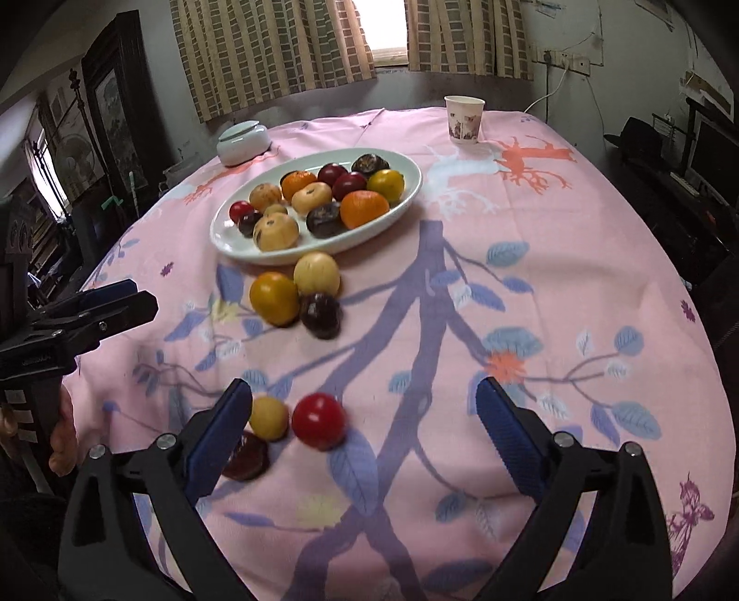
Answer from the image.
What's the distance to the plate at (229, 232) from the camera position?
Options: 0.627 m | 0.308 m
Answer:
0.308 m
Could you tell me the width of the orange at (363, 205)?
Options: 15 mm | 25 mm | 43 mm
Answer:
43 mm
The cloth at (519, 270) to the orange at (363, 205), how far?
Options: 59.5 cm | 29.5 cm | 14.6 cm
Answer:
14.6 cm
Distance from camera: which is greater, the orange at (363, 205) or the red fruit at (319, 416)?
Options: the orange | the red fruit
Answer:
the orange
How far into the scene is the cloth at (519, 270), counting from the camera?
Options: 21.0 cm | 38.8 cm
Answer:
21.0 cm
